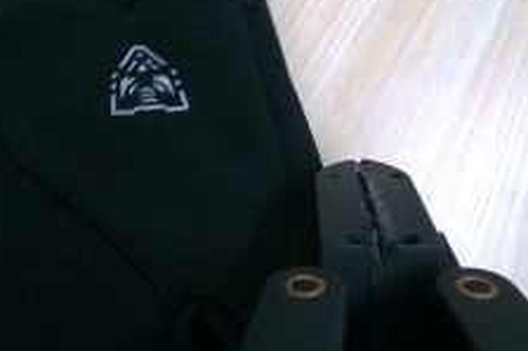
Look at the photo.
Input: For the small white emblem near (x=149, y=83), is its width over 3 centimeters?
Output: No.
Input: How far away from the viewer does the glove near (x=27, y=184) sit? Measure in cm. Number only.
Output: 9.2
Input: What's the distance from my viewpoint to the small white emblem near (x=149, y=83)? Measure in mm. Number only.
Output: 102
